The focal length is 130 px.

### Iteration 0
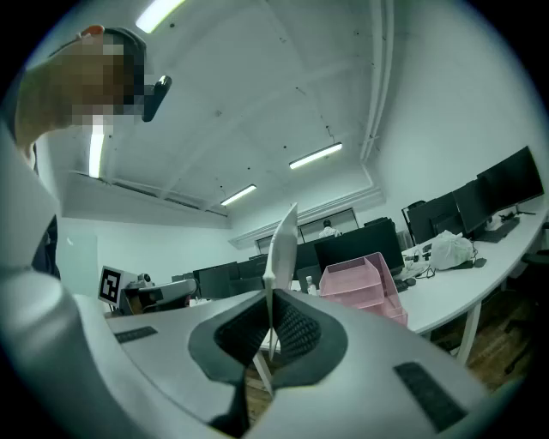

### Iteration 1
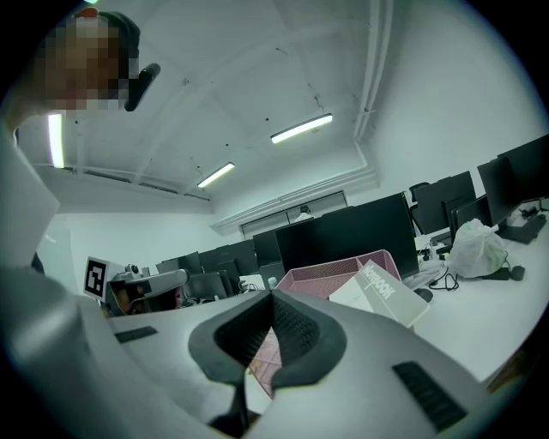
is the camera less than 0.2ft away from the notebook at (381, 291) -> no
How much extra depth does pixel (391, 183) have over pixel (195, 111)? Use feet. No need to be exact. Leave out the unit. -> 2
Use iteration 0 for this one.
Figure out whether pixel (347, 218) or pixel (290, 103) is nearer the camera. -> pixel (290, 103)
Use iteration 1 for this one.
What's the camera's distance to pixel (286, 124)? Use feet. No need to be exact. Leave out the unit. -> 8
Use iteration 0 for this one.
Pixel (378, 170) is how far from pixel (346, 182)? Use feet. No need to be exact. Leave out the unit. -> 3
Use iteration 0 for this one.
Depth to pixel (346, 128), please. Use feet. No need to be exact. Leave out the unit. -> 8
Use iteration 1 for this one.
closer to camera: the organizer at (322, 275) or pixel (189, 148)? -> organizer at (322, 275)
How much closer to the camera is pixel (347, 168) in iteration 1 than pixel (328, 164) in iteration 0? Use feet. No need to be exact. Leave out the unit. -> 2
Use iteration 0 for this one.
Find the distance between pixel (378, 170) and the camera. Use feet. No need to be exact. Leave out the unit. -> 10
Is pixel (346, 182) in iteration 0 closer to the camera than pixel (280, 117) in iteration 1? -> no
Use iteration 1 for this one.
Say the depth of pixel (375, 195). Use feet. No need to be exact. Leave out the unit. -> 9
